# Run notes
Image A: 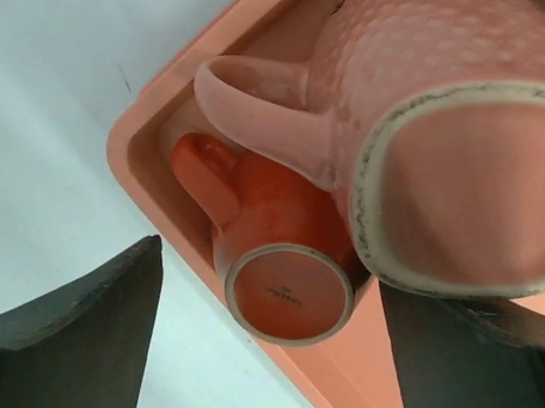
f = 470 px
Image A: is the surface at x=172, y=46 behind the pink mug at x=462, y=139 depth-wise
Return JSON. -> {"value": true}
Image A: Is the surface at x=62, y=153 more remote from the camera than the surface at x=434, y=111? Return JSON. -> {"value": true}
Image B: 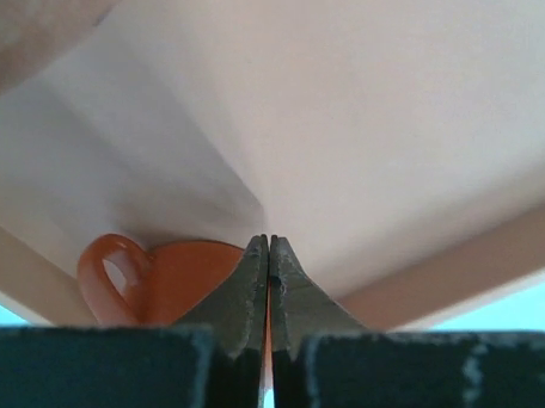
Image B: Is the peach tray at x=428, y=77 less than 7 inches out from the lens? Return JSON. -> {"value": true}
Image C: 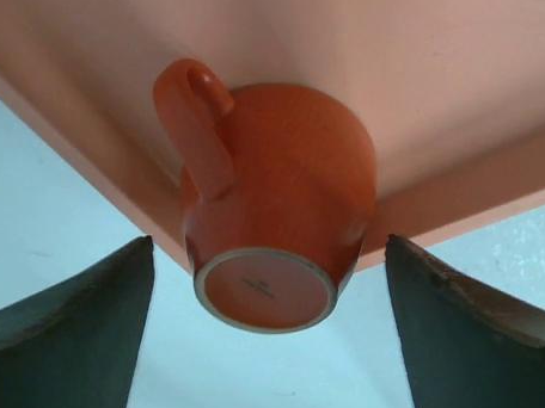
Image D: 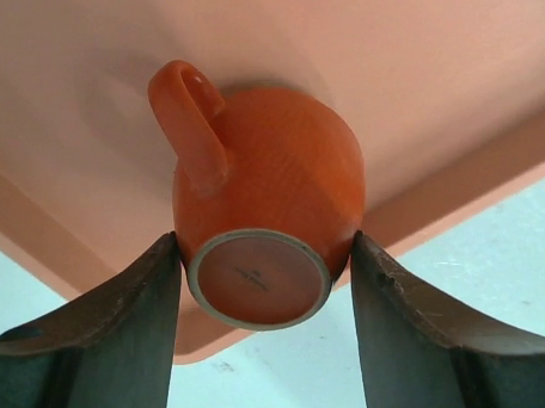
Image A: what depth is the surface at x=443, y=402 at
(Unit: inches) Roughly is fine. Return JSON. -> {"value_in": 4}
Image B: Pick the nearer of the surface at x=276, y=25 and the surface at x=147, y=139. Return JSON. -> {"value": "surface at x=276, y=25"}
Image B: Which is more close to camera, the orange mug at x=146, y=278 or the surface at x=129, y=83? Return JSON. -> {"value": "surface at x=129, y=83"}
